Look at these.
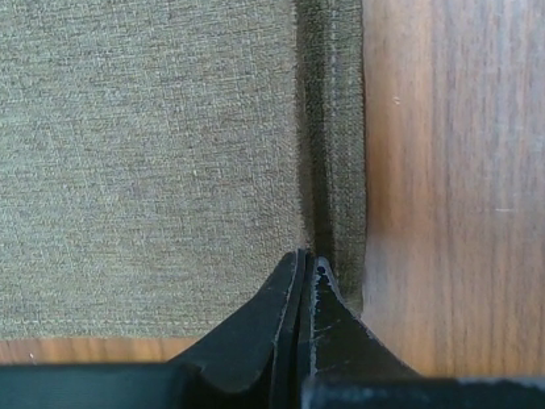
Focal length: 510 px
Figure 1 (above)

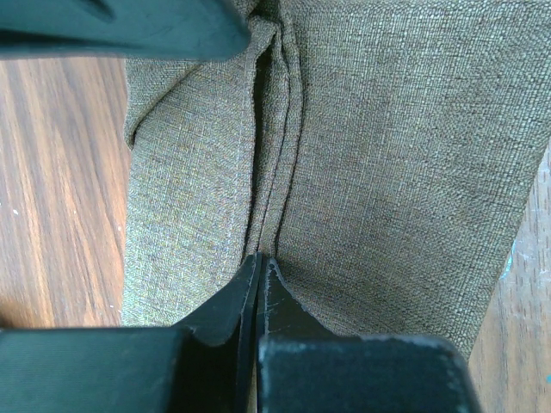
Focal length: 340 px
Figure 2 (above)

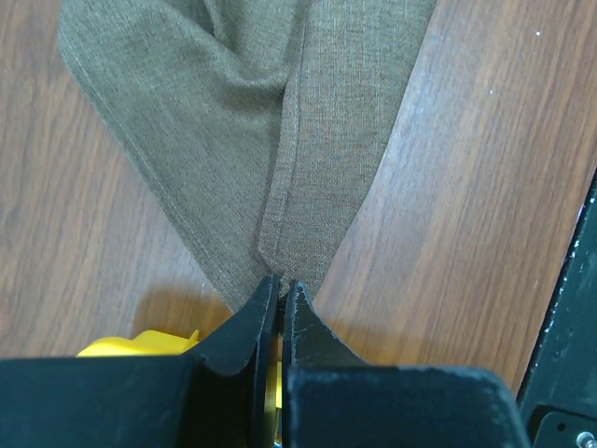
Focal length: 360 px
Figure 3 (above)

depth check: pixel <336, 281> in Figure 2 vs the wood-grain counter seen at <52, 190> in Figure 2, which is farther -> The wood-grain counter seen at <52, 190> in Figure 2
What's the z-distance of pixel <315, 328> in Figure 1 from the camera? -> 9.2 cm
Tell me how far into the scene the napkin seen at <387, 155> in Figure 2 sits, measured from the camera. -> 12.0 cm
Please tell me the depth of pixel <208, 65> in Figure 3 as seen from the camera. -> 21.1 cm
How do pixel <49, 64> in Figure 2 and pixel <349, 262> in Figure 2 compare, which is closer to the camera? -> Pixel <349, 262> in Figure 2
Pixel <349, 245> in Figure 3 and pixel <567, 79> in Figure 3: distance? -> 18.5 cm
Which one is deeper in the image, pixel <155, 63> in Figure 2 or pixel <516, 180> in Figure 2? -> Pixel <155, 63> in Figure 2
